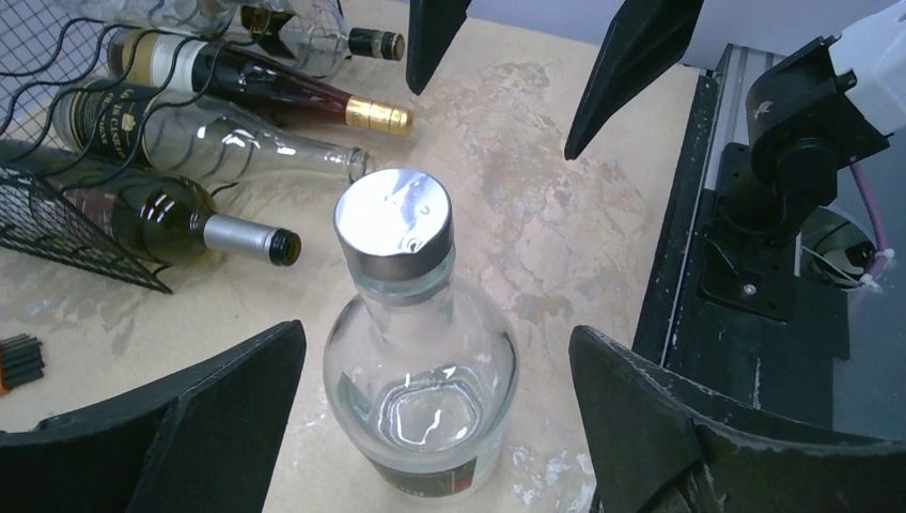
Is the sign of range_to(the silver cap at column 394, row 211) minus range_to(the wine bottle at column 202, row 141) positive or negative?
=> negative
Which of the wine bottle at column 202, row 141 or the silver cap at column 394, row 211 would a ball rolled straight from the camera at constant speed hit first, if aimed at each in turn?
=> the silver cap
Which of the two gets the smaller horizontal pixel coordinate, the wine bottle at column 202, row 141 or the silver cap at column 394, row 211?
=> the wine bottle
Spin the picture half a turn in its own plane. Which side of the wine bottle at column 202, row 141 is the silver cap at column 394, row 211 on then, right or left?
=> left
